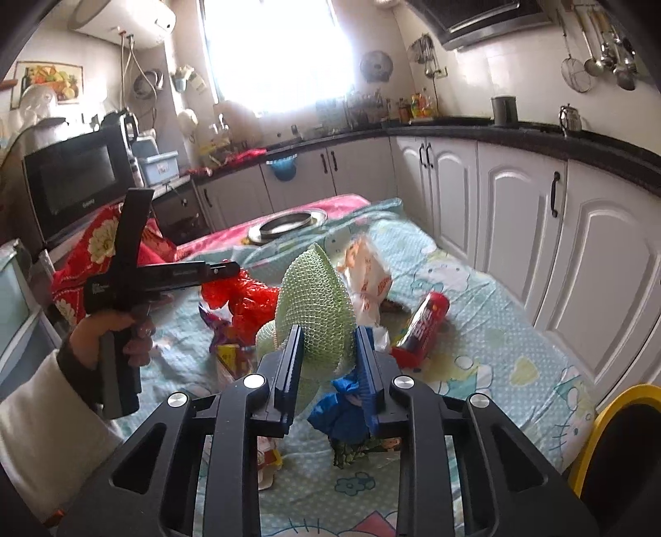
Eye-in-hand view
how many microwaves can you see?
One

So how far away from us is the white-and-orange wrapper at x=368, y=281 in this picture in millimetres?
276 mm

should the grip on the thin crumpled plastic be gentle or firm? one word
Gentle

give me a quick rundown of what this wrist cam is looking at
It's a kitchen with white cabinets and a dark countertop, and a table up front covered with a pale blue patterned cloth. Crumpled wrappers and plastic, a red tube and a light green mesh-like item are piled on the cloth in front of the black gripper jaws. A hand on the left is holding another black gripper device.

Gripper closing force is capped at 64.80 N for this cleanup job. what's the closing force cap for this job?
64.80 N

